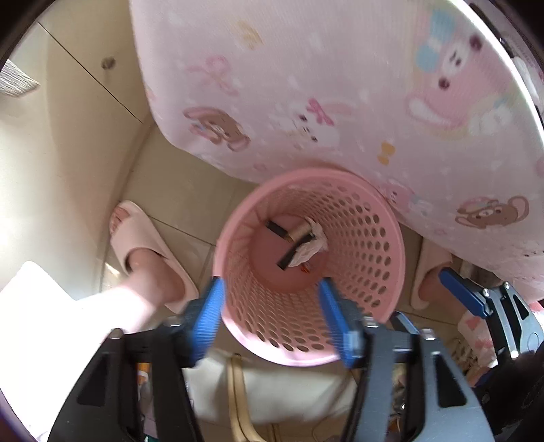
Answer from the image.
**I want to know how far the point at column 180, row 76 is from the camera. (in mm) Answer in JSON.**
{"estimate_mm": 105}

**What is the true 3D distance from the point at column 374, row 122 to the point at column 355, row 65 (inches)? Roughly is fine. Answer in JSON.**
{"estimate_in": 2}

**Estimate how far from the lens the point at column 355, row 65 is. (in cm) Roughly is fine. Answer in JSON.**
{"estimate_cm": 6}

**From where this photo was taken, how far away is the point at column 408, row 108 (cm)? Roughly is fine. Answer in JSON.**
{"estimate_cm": 7}

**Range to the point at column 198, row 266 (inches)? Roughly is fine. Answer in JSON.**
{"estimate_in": 17}

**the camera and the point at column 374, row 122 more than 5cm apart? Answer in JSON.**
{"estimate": true}

